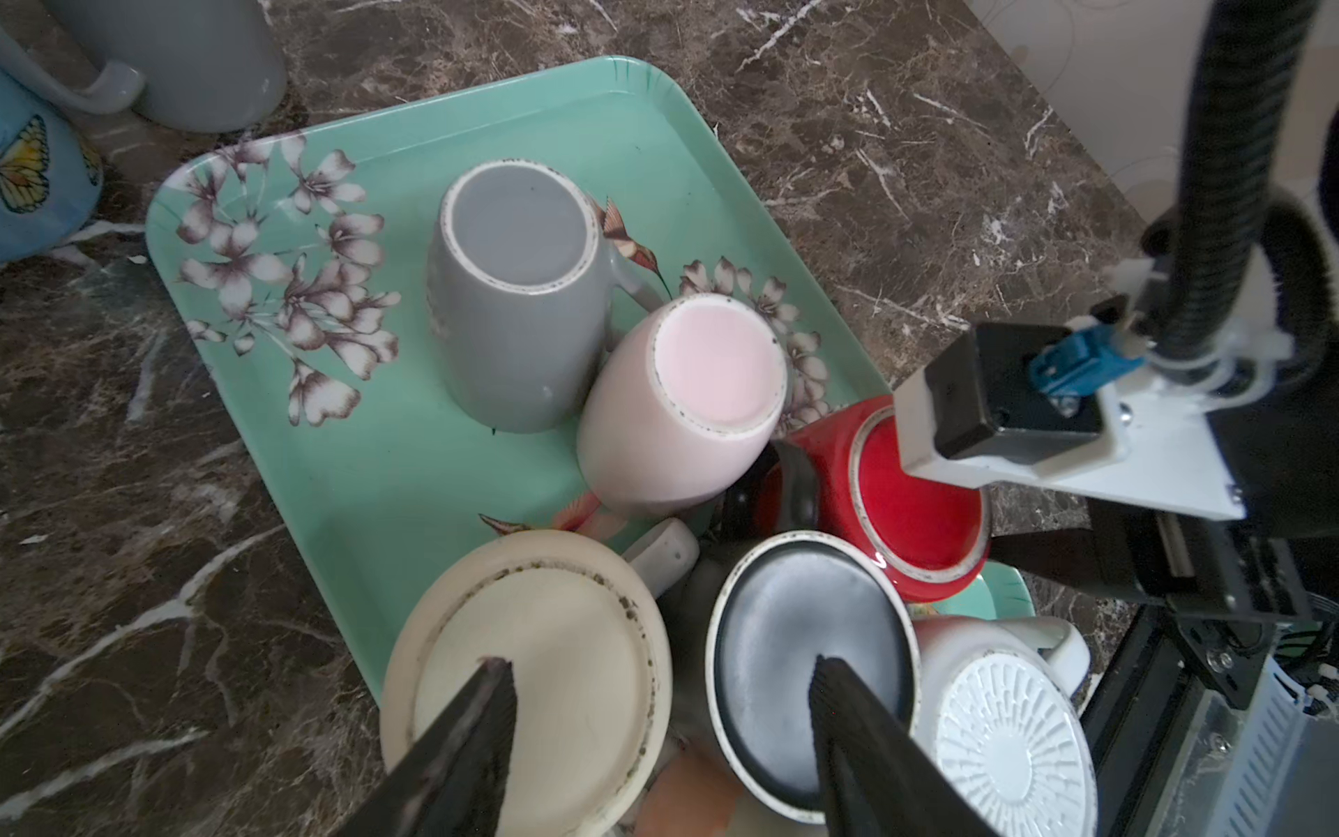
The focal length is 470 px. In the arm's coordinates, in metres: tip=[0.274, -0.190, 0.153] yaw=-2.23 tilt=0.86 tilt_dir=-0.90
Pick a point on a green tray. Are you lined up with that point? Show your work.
Green tray: pixel (377, 464)
Going straight down, the gripper lands at: (625, 661)
Offset right in the picture ≈ -0.101 m
Offset up in the picture ≈ 0.072 m
Picture right, in the arm's axes = (cos(yaw), sin(yaw)) = (cos(-2.23), sin(-2.23)) = (-0.612, -0.790)
Picture up, in the arm's axes = (-sin(yaw), cos(yaw)) = (0.790, -0.612)
Move = offset right × picture right + offset up × picture up = -0.101 × (-0.612, -0.790) + 0.072 × (0.790, -0.612) = (0.119, 0.036) m
Target = tip + move = (0.274, -0.190) + (0.119, 0.036) = (0.393, -0.154) m
Distance to move = √(0.119² + 0.036²) = 0.124 m
Lined up (within 0.02 m)? 0.124 ≥ 0.02, so no
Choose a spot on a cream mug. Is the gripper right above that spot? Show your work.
Cream mug: pixel (535, 667)
Going straight down, the gripper lands at: (625, 661)
Offset right in the picture ≈ -0.024 m
Offset up in the picture ≈ -0.001 m
Picture right, in the arm's axes = (cos(yaw), sin(yaw)) = (cos(-2.23), sin(-2.23)) = (-0.612, -0.790)
Picture up, in the arm's axes = (-sin(yaw), cos(yaw)) = (0.790, -0.612)
Move = offset right × picture right + offset up × picture up = -0.024 × (-0.612, -0.790) + (-0.001) × (0.790, -0.612) = (0.014, 0.020) m
Target = tip + move = (0.274, -0.190) + (0.014, 0.020) = (0.288, -0.170) m
Distance to move = √(0.014² + 0.020²) = 0.024 m
Lined up (within 0.02 m)? 0.024 ≥ 0.02, so no
